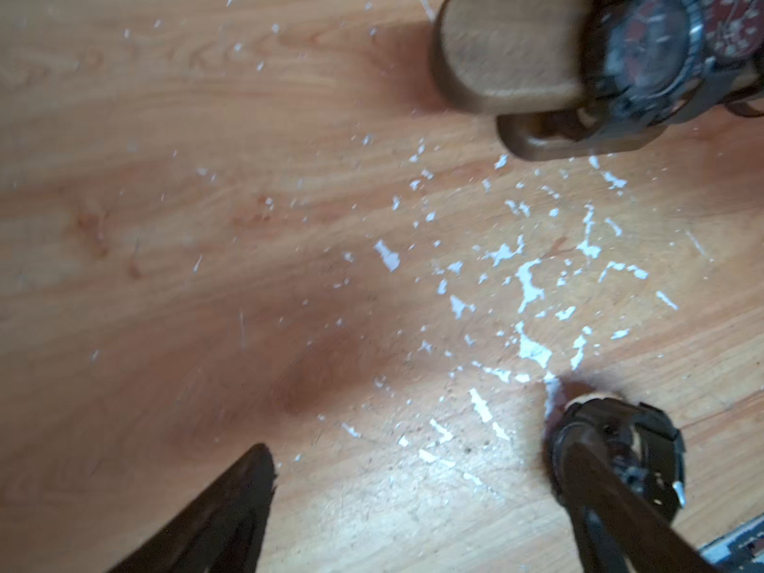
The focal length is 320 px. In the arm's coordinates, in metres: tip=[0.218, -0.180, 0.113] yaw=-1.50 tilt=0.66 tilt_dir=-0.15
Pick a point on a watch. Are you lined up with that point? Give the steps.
Watch: pixel (643, 37)
Going straight down, the gripper lands at: (387, 397)
Gap right in the image ≈ 0.099 m
Gap up in the image ≈ 0.150 m
Image right, in the arm's axes = (cos(yaw), sin(yaw)) = (cos(-1.50), sin(-1.50)) = (0.071, -0.997)
Image up, in the arm's axes = (-sin(yaw), cos(yaw)) = (0.997, 0.071)
Move = gap right × image right + gap up × image up = 0.099 × (0.071, -0.997) + 0.150 × (0.997, 0.071) = (0.157, -0.088) m
Target = tip + move = (0.218, -0.180) + (0.157, -0.088) = (0.375, -0.268) m
Distance to move = √(0.157² + (-0.088)²) = 0.180 m
Lined up (within 0.02 m)? 0.180 ≥ 0.02, so no
